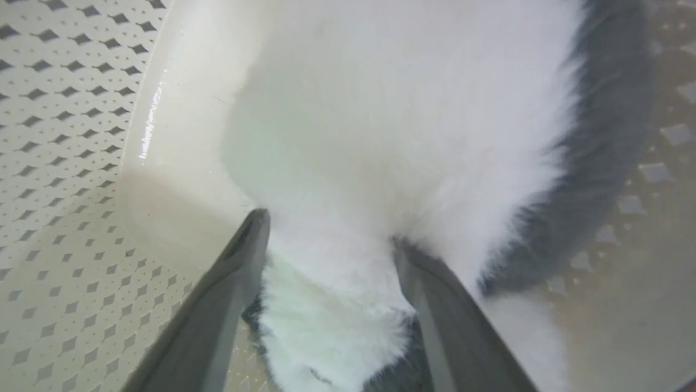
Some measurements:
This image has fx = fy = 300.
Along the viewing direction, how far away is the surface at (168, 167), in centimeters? 20.1 cm
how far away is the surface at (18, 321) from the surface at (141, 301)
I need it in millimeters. 62 mm
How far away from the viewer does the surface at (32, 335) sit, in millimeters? 140 mm
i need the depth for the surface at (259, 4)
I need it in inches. 6.3 in
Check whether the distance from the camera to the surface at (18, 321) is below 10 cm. no
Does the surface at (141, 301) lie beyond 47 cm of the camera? no
